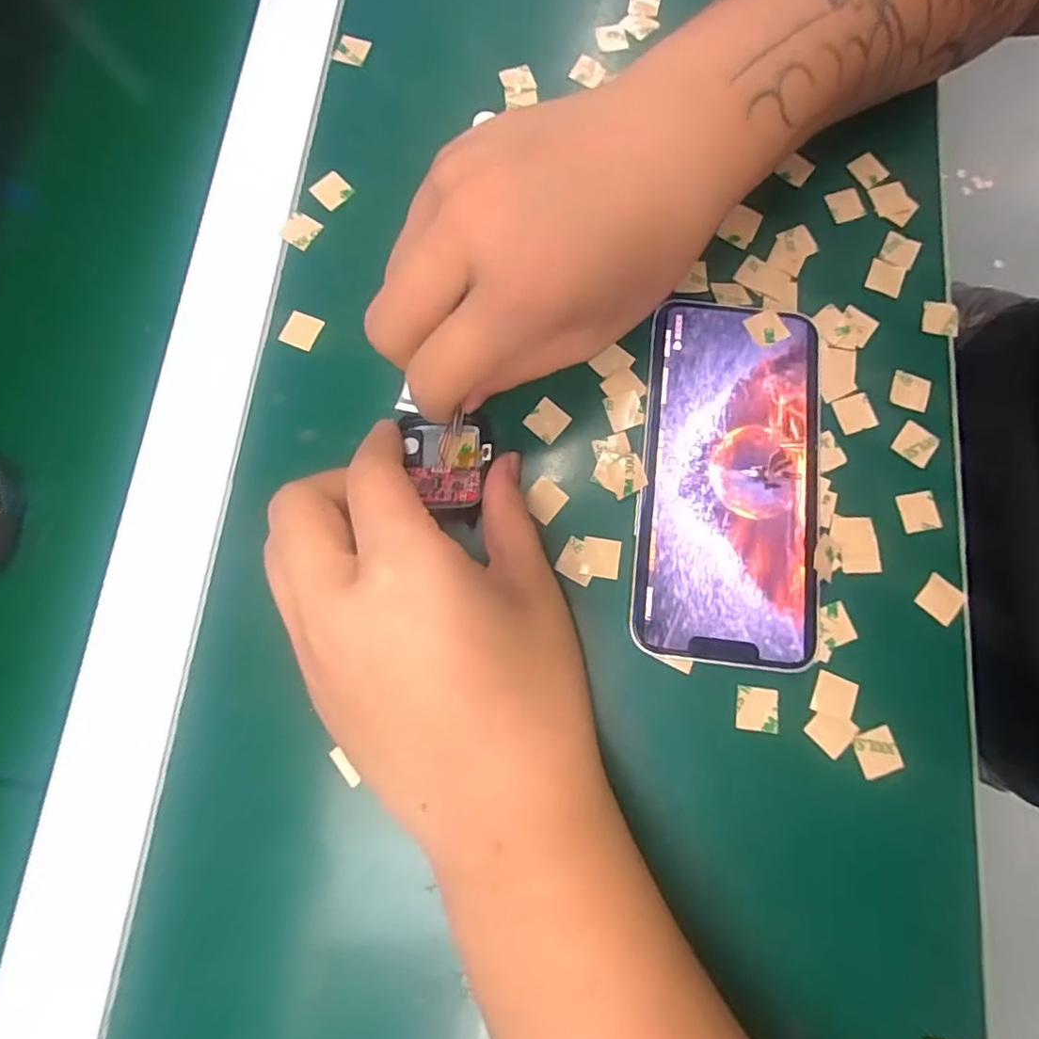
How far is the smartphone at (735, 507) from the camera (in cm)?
24.1
